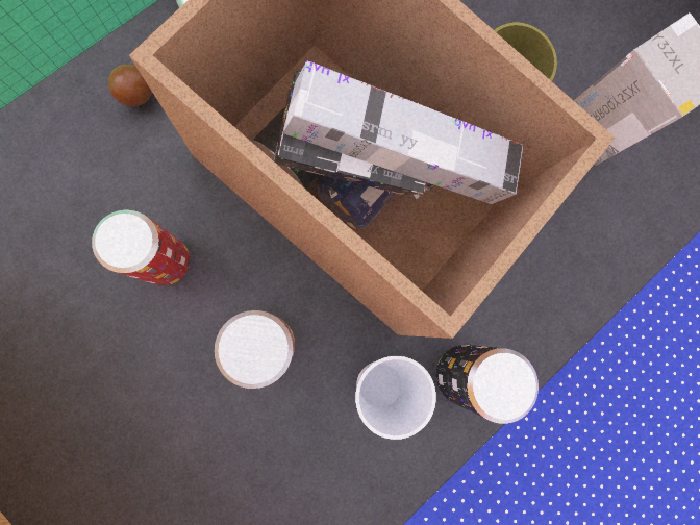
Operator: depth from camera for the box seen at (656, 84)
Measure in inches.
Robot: about 17.5 inches
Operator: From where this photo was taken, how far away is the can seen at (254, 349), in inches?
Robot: about 18.0 inches
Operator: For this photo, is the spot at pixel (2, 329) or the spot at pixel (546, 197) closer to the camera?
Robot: the spot at pixel (546, 197)
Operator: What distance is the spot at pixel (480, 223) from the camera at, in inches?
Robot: about 23.6 inches
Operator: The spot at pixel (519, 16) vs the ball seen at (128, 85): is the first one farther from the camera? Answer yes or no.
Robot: yes
